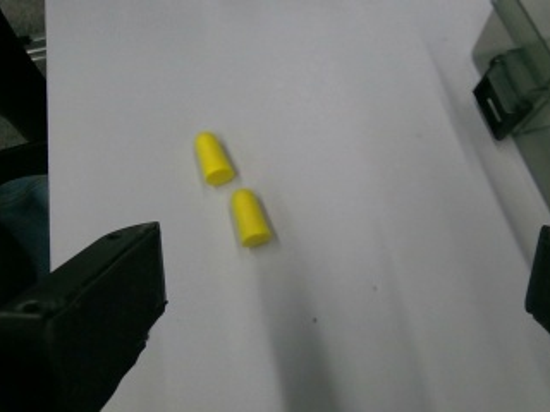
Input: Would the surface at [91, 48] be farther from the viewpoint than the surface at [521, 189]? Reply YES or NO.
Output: YES.
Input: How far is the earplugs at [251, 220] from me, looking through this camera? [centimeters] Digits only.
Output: 15.4
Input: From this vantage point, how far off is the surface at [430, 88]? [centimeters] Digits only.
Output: 17.6
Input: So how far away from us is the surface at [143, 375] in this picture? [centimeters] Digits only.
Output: 14.9
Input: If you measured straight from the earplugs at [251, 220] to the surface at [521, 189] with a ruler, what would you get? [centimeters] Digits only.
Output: 11.7
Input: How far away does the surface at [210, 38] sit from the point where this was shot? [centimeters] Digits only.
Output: 20.2
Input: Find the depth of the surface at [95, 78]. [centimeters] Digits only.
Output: 20.2
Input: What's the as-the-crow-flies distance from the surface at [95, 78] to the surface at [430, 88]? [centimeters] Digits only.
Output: 17.1
